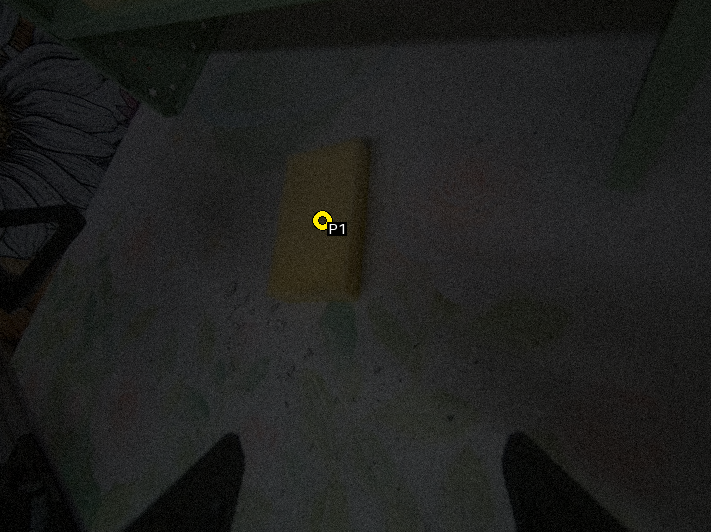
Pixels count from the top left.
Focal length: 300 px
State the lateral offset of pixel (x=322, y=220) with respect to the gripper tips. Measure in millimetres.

My estimate is 36 millimeters left.

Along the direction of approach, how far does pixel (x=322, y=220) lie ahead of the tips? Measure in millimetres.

Around 159 millimeters to go.

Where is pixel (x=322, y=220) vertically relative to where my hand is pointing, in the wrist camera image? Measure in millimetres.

That's 21 millimeters up, gripper frame.

